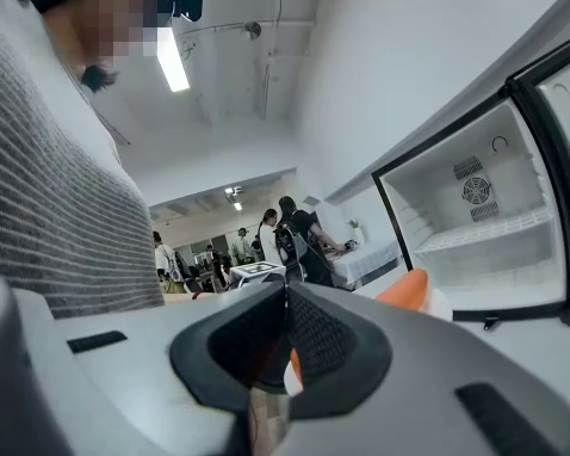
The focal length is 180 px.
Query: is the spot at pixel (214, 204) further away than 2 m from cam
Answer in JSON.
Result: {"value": true}
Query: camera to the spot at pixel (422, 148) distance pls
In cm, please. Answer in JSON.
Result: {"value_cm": 34.0}
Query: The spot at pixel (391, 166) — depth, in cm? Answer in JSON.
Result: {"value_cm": 43.3}
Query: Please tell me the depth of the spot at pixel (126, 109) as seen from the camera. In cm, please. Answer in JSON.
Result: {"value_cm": 164.7}
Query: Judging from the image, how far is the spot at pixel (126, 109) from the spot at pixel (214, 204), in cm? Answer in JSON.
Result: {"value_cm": 262.1}
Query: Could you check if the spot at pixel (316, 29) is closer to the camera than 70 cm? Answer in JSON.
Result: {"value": false}
